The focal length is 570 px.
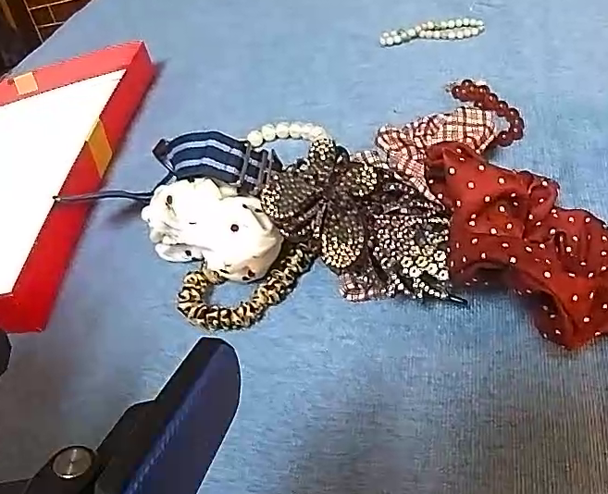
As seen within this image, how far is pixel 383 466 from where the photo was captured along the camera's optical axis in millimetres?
188

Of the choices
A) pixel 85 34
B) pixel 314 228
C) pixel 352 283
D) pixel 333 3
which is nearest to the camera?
pixel 314 228

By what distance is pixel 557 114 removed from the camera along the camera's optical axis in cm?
28.8

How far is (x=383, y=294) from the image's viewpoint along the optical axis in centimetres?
23.5

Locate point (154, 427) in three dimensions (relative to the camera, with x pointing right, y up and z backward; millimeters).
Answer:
(-26, -30, -88)

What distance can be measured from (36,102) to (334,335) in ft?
1.315

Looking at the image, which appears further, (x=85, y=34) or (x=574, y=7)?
(x=85, y=34)

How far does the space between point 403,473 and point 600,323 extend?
0.279 feet

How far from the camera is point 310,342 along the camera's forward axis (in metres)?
0.234

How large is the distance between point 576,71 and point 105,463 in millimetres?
337

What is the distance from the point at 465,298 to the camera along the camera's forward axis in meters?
0.225

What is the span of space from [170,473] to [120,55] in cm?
43.8

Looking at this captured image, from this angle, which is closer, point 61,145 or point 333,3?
point 61,145

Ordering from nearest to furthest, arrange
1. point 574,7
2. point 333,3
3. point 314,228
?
point 314,228
point 574,7
point 333,3

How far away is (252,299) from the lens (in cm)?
25.0

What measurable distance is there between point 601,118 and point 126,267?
0.274 meters

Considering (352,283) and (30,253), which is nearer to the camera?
(352,283)

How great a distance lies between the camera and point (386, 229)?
0.704ft

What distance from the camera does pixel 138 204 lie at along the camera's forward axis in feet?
1.110

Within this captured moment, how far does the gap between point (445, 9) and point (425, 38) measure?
0.170ft

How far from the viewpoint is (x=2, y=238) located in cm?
35.2

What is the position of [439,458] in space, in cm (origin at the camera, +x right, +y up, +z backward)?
(4.3, -7.4, -18.3)

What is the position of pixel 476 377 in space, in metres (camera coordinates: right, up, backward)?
(0.062, -0.049, -0.200)
